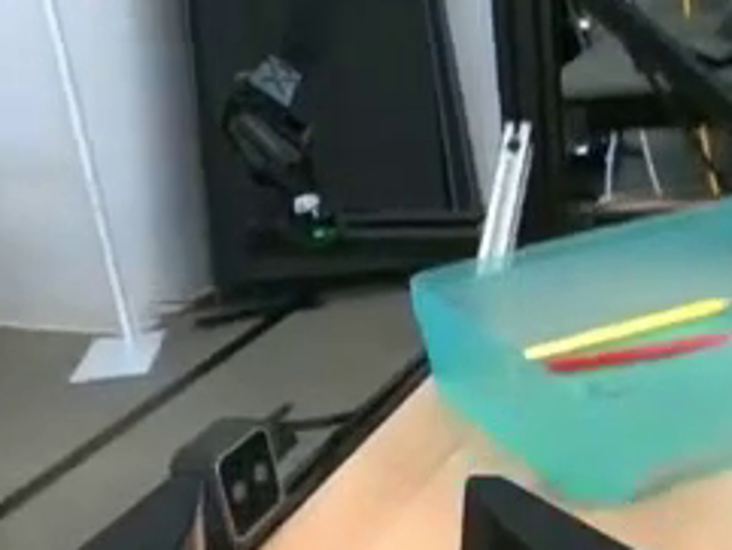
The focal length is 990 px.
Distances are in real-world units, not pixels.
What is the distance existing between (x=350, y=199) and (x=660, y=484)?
10.151 feet

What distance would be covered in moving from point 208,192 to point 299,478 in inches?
120.04

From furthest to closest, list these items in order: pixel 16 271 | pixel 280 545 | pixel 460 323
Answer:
1. pixel 16 271
2. pixel 460 323
3. pixel 280 545

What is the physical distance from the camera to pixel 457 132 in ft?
11.395

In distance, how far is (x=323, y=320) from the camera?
3385 mm

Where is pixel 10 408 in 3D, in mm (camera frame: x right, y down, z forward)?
(-1116, 417, 2963)

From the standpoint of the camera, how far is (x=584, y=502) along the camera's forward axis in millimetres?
460

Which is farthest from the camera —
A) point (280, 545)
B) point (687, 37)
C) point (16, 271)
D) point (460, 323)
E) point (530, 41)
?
point (16, 271)

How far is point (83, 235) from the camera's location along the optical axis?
3398 millimetres

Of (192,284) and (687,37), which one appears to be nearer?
(687,37)

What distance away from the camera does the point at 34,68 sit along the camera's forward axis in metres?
3.212

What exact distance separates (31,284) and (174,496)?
3661 mm

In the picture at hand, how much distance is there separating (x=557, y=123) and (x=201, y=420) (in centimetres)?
210.0

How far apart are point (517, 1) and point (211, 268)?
9.587 feet

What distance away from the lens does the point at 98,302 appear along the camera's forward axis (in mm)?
3481

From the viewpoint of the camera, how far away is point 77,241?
340.7cm

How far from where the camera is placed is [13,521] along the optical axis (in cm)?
229.0

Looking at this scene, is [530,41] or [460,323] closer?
[460,323]

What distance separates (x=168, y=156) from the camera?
3.454 meters

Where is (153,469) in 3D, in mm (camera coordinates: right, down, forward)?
(-551, 502, 2473)

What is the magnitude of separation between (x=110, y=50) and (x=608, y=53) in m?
2.281

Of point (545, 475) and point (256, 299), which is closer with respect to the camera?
point (545, 475)

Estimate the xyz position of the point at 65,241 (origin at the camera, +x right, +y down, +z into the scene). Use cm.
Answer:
(-107.4, -12.0, 342.6)
